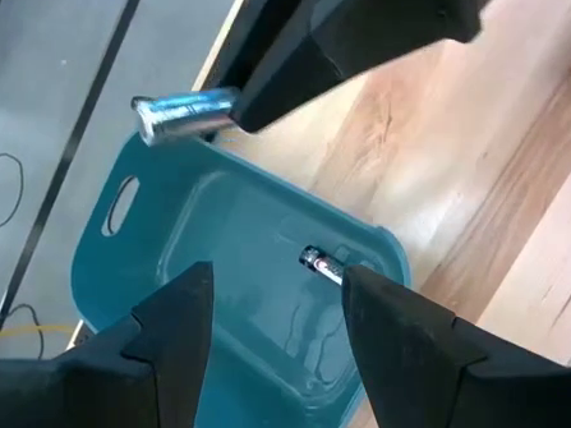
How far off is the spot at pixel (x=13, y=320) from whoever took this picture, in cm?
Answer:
168.2
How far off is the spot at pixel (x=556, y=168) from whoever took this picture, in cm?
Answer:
24.1
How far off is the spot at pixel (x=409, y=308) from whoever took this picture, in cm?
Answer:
8.0
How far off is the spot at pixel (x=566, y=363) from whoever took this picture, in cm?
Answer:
22.8
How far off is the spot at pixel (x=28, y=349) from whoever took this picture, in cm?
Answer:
162.0
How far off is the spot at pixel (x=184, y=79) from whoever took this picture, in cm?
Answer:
146.1
